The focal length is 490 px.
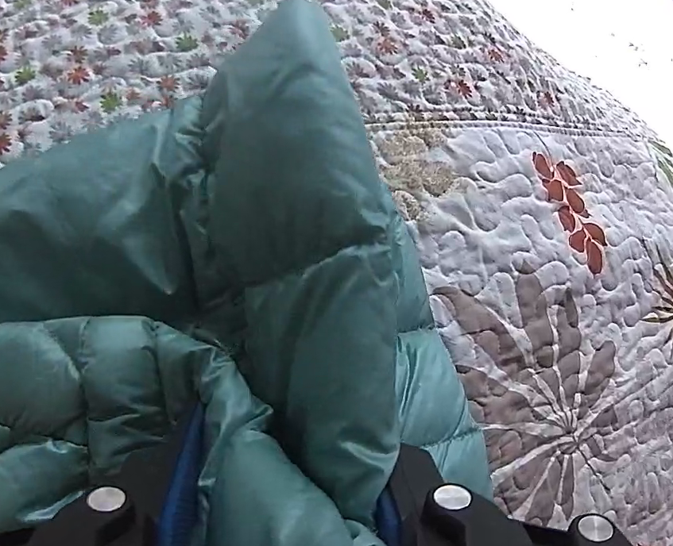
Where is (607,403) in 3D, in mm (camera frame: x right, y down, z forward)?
(197, 91, 302)

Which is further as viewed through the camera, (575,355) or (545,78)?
(545,78)

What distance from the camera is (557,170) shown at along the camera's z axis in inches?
13.19

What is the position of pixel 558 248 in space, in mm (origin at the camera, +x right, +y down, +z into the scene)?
(155, -17, 315)

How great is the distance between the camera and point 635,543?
0.942 feet

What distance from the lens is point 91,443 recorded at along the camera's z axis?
0.122 m

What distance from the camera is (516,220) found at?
0.308 meters

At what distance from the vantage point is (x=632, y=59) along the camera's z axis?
100.7 centimetres

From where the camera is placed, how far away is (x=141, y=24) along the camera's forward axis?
0.261 meters

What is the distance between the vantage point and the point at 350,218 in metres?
0.111

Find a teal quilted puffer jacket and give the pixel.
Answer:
(135,313)

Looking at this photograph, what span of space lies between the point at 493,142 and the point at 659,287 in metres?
0.194

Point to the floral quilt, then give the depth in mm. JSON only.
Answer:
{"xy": [556, 281], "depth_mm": 308}

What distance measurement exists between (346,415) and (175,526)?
0.041 m

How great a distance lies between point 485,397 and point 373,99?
0.195m

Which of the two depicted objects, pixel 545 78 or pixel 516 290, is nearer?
pixel 516 290

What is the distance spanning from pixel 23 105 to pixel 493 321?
1.014ft

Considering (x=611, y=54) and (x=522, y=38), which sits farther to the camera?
(x=611, y=54)

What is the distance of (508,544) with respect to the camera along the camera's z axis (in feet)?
0.214
